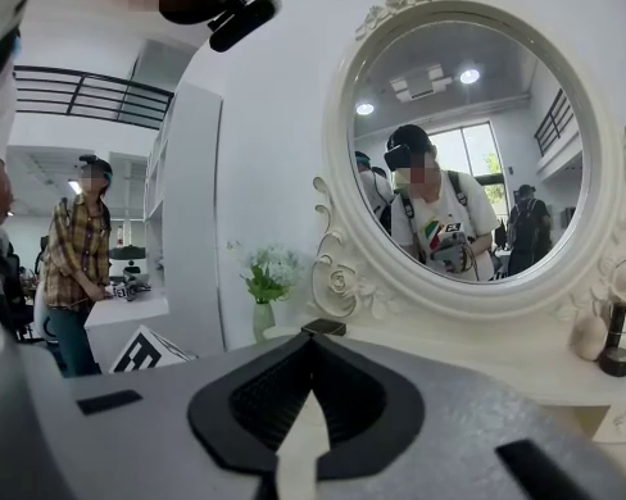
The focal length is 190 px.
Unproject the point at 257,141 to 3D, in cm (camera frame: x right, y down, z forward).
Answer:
(-20.0, -38.7, 62.0)

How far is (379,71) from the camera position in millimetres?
327

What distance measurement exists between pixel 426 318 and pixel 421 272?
82 mm

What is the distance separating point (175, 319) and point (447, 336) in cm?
99.1

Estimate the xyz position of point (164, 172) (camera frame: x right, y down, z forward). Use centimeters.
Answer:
(-68.1, -35.2, 72.1)

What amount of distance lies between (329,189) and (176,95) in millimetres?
1077

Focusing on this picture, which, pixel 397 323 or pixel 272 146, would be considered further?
pixel 272 146

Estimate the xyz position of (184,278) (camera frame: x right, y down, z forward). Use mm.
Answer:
(-597, 138, 798)

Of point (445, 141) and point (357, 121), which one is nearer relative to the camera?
point (445, 141)

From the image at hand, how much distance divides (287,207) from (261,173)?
0.630 feet

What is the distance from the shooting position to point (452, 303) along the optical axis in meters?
0.258

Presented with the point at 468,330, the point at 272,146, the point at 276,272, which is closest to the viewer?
the point at 468,330

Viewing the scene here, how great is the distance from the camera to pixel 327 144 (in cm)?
38.3

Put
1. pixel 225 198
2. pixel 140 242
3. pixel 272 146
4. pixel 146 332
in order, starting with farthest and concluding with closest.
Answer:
pixel 140 242 > pixel 225 198 > pixel 272 146 > pixel 146 332

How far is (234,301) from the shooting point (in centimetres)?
82.0

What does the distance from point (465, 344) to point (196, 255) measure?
100.8 cm

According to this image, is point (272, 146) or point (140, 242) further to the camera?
point (140, 242)

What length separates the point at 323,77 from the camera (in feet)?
1.325

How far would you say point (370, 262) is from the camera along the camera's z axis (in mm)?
344

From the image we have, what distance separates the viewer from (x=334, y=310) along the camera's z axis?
0.416 m

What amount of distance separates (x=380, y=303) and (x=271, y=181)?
46.1 cm

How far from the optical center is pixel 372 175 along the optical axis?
0.363 meters

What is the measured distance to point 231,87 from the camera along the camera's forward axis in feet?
2.596
